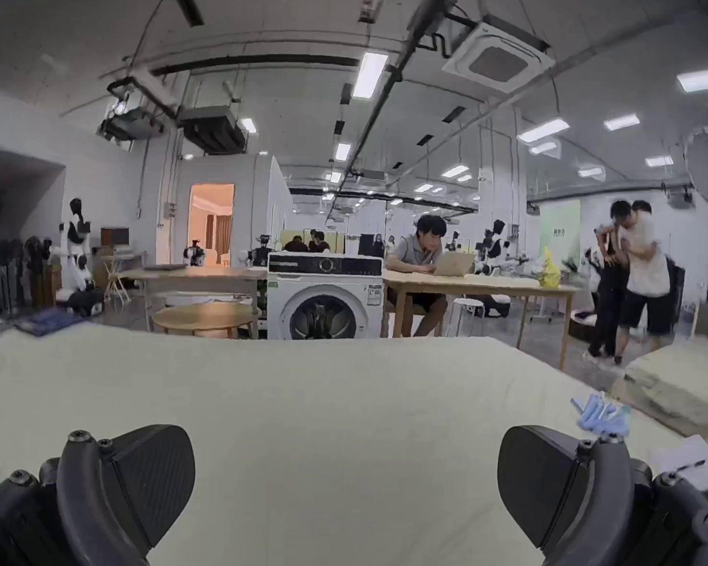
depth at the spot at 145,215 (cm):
464
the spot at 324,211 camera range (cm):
811
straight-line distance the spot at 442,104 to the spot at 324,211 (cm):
469
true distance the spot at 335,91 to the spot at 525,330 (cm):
695
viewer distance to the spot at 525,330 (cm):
321
